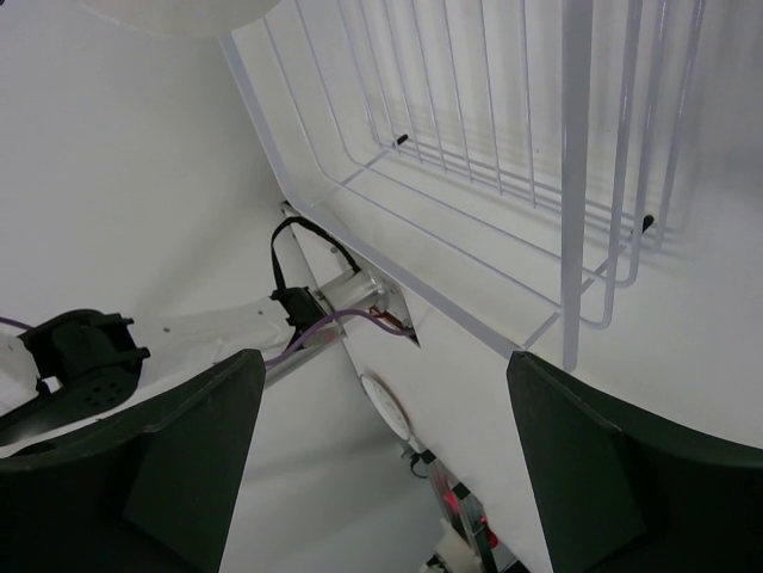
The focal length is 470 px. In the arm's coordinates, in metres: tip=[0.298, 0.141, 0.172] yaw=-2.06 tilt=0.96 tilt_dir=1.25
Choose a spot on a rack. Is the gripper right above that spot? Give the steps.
Rack: pixel (411, 100)
Going straight down, the gripper lands at: (719, 135)
Offset right in the image: about -0.217 m
Offset up in the image: about -0.103 m, after correcting for the viewing angle (in raw pixels, the point is above the landing spot)
Image right, in the arm's axes = (cos(yaw), sin(yaw)) = (cos(-2.06), sin(-2.06)) = (-0.470, -0.883)
Image up, in the arm's axes = (-sin(yaw), cos(yaw)) = (0.883, -0.470)
Move = offset right * image right + offset up * image up = -0.217 * (-0.470, -0.883) + (-0.103) * (0.883, -0.470) = (0.011, 0.240) m
Goal = tip + move = (0.298, 0.141) + (0.011, 0.240) = (0.309, 0.381) m
Distance to move = sqrt(0.011^2 + 0.240^2) = 0.240 m
Lined up (within 0.02 m)? 0.240 >= 0.02, so no
